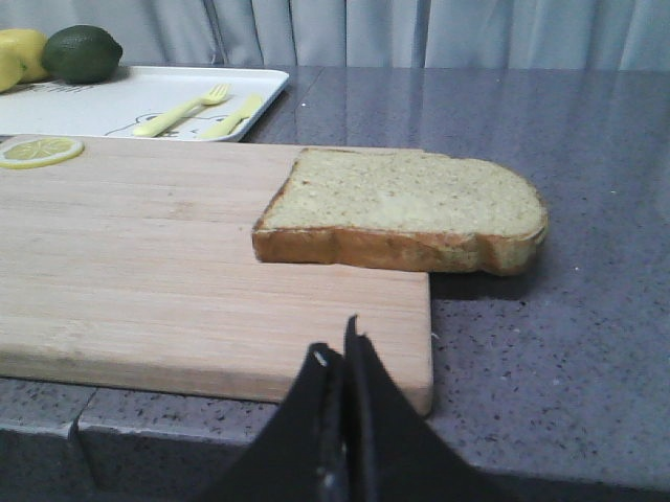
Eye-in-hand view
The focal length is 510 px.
- Should the hand be moved left or right to match up with the bread?
- Right.
- How far in the gripper's pointing direction does the bread lie beyond the fingertips?
- 15.6 cm.
